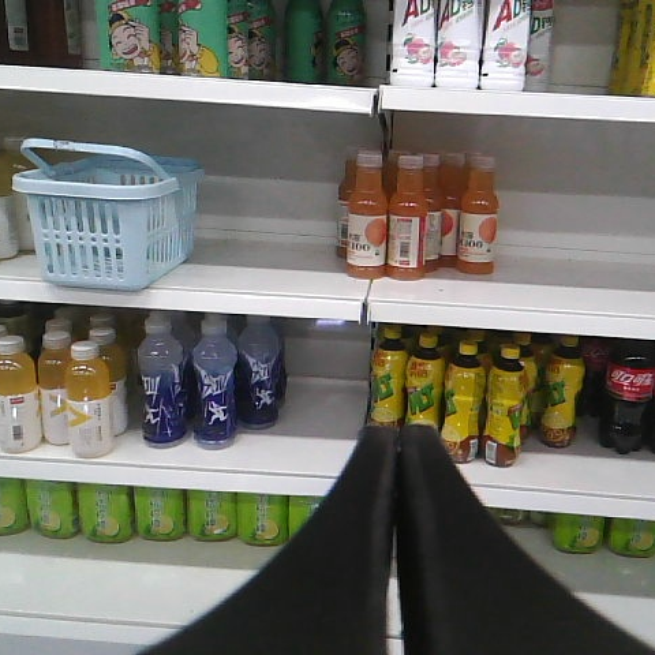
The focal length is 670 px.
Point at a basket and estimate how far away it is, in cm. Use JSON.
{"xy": [101, 219], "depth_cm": 92.0}
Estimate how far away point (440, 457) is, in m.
0.102
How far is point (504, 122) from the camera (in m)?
1.225
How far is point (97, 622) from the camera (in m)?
1.095
